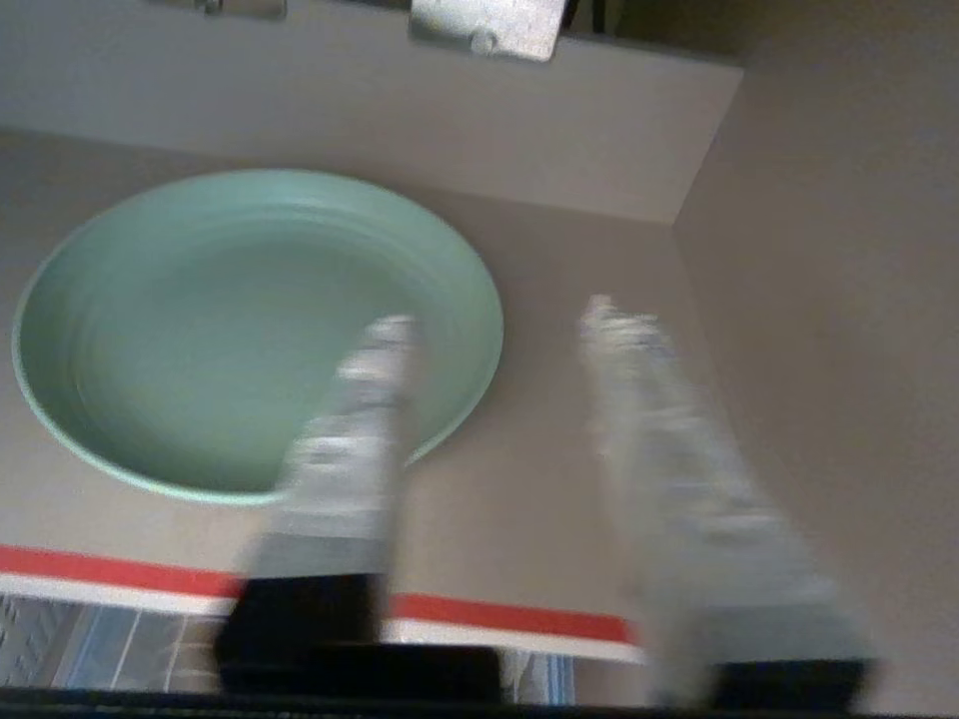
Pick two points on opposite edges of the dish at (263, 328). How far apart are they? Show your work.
Physical size ≈ 20.3 cm
Edges: (25, 393), (485, 269)
Size in the image = √((485 − 25)² + (393 − 269)²) = 476 px
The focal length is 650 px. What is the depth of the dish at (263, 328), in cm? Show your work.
Distance = focal length × physical size ÷ size in the image = 650 × 20.3 ÷ 476 = 27.7 cm
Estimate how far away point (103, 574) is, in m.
0.221
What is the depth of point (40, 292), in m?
0.276
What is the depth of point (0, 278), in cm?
31.0
